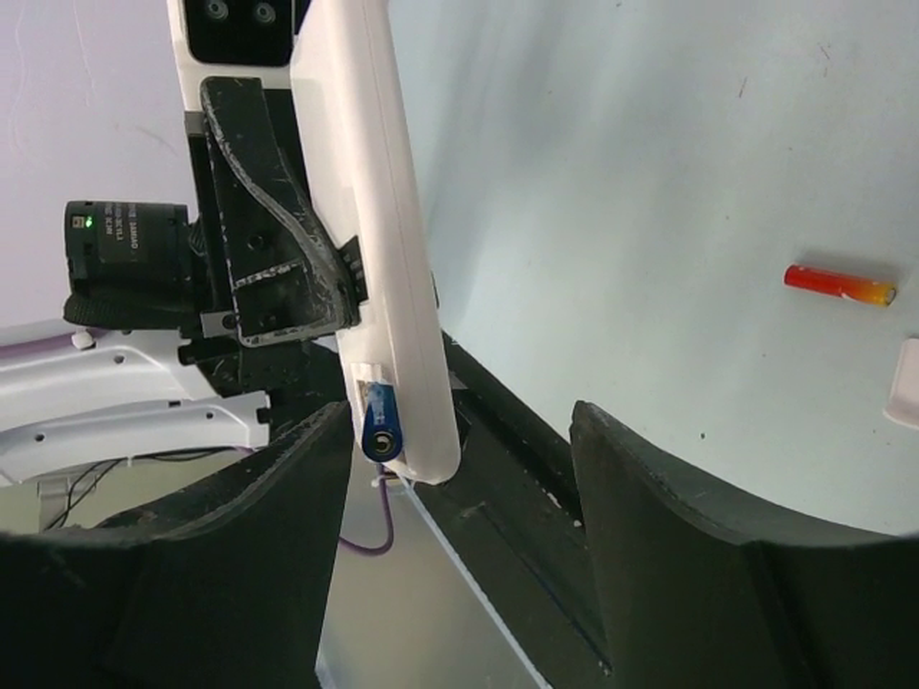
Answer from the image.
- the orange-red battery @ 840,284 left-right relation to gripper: right
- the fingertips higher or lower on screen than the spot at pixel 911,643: higher
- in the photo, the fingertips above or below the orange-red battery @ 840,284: below
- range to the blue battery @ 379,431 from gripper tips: 2.2 centimeters
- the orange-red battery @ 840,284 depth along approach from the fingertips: 9.4 centimeters
